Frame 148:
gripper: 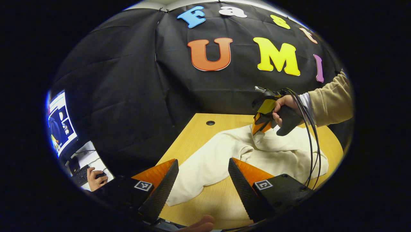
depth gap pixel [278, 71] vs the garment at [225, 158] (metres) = 0.147
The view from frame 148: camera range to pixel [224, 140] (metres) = 0.414
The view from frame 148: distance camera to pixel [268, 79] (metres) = 0.530
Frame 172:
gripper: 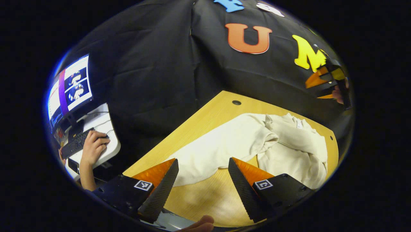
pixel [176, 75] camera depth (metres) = 0.653
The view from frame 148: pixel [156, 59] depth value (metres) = 0.601
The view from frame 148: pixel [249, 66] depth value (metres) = 0.531
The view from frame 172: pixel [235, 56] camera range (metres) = 0.527
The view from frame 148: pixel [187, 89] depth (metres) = 0.702
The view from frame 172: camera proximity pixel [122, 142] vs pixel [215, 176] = pixel [215, 176]
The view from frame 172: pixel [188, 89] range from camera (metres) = 0.775
